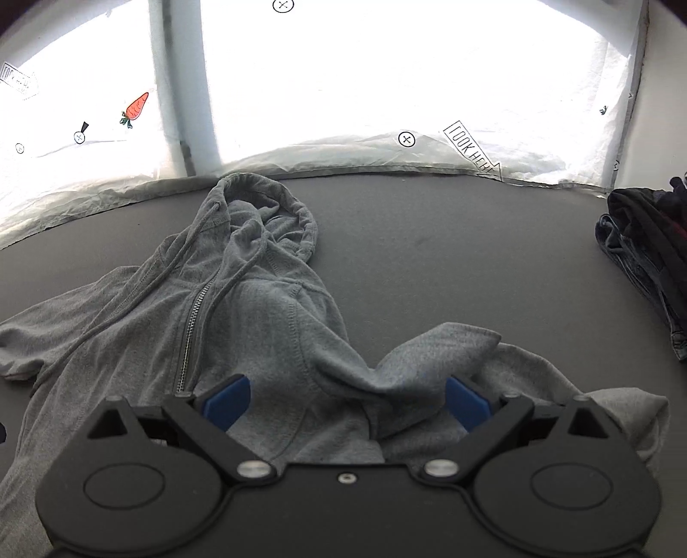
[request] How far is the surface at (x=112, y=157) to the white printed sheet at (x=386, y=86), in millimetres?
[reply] Roughly 473 mm.
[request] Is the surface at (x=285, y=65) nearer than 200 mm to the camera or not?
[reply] No.
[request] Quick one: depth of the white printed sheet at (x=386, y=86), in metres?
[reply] Around 0.400 m.
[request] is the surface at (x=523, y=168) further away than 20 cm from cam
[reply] Yes.
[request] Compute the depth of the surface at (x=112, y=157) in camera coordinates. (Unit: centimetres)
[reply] It's 39.8 cm away.
